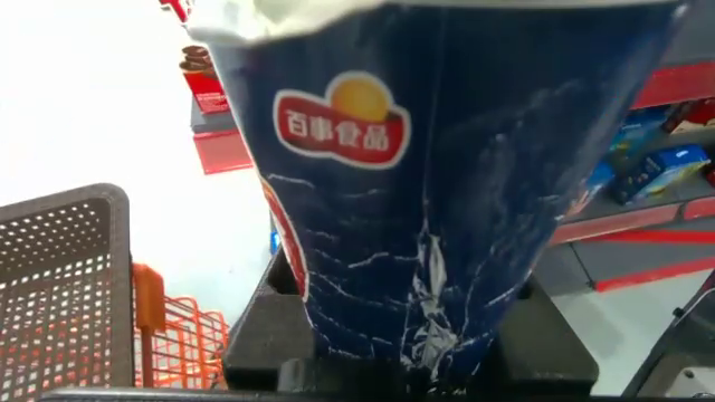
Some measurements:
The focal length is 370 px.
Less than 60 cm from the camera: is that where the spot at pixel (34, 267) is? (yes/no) Yes.
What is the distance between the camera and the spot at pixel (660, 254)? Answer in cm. Around 121.5 cm.
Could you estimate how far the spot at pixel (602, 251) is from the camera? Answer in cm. Around 120.5 cm.
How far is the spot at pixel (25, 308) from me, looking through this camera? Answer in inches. Around 15.3 in.
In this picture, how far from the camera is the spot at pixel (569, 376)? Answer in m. Around 0.060 m.
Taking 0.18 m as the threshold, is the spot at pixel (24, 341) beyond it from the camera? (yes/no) Yes.
